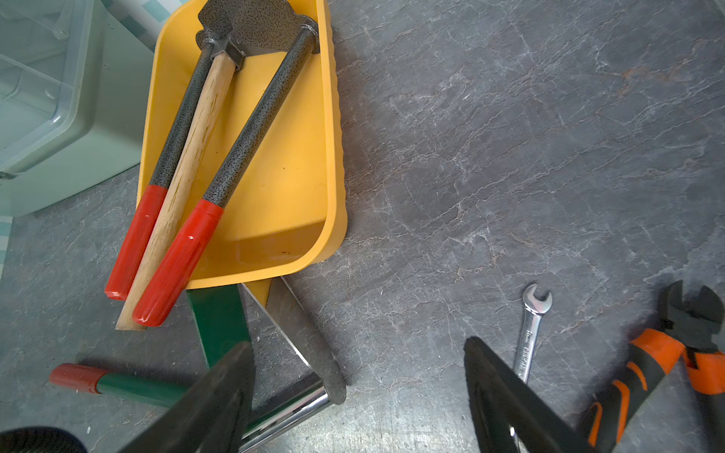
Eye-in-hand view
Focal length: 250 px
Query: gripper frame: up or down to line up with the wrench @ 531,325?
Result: down
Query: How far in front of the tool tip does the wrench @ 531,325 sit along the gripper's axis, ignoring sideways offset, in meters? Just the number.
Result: 0.087
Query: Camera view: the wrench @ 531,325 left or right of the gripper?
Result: right
